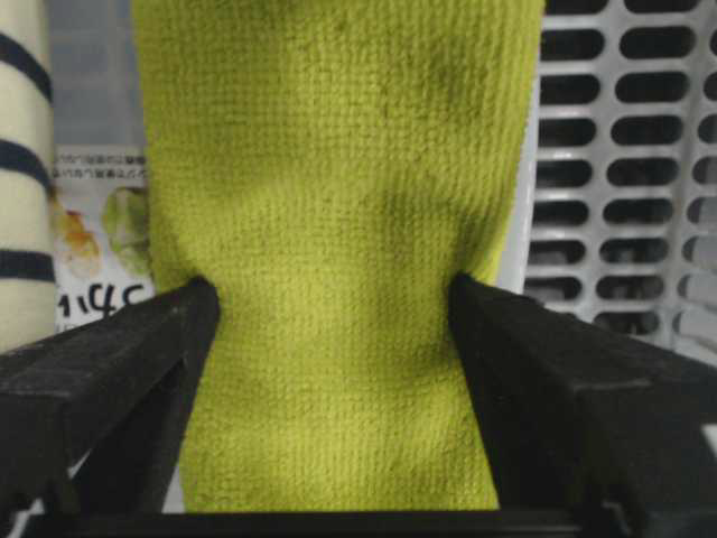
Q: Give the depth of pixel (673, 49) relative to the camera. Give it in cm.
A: Approx. 24.0 cm.
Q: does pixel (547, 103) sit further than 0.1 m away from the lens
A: Yep.
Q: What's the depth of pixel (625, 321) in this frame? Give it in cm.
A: Approx. 26.8 cm.
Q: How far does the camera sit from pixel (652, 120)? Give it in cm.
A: Approx. 24.7 cm.
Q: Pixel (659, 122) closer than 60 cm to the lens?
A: Yep.
